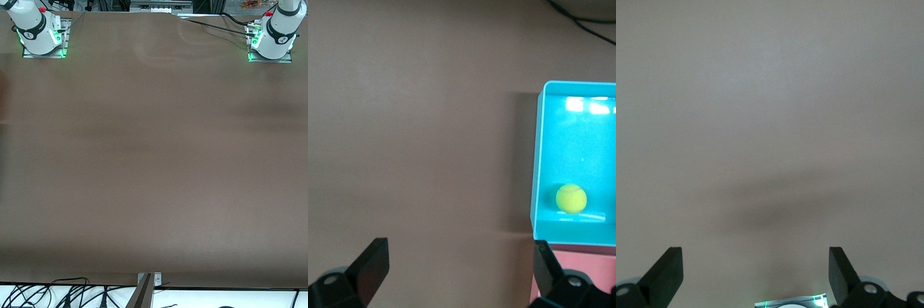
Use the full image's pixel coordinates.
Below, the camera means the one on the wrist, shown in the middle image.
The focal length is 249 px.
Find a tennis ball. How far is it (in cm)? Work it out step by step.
Position in the image: (571, 198)
Endpoints: (555, 199), (586, 199)
Apparent span = 586 - 555 = 31 px
Real span ≈ 6.4 cm
Distance from the camera = focal length × real span / apparent span = 249 × 6.4 / 31 = 51.4 cm
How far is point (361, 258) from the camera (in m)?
0.124
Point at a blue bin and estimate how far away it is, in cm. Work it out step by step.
Position in the image: (537, 160)
Endpoints: (596, 245), (605, 83)
Apparent span = √((605 - 596)² + (245 - 83)²) = 162 px
Real span ≈ 31.8 cm
Distance from the camera = focal length × real span / apparent span = 249 × 31.8 / 162 = 48.9 cm
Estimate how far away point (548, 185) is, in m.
0.584
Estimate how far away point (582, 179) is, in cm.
57.8
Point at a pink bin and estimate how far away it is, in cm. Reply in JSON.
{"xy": [606, 275], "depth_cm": 60.0}
